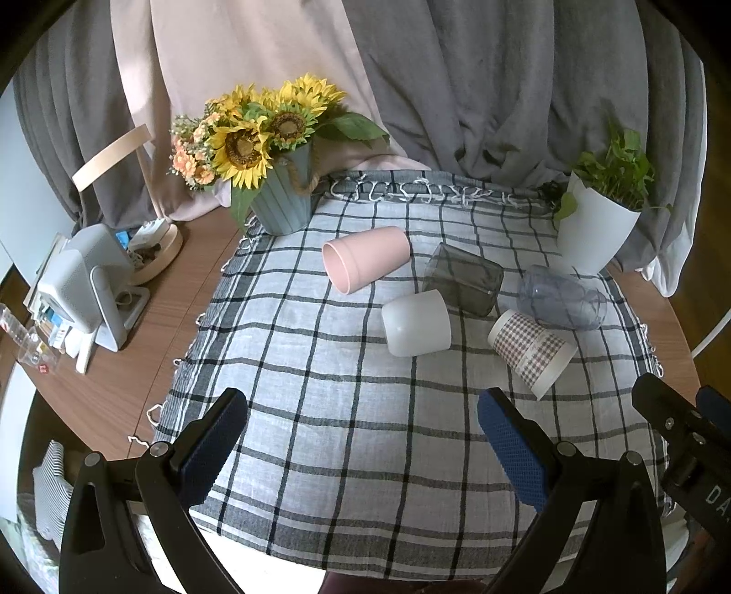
- true distance point [209, 243] to the pink cup at [366, 258] (meters): 0.372
- nearest to cam (the sunflower pot at [283, 201]|the frosted white cup at [417, 323]): frosted white cup
- more distant: the pink cup at [366, 258] or the checked cloth at [343, 411]: pink cup
- the round wooden table at [137, 366] distance from viewpoint (meters): 0.334
- the white planter at [594, 233]–the frosted white cup at [417, 323] distance (meters): 0.339
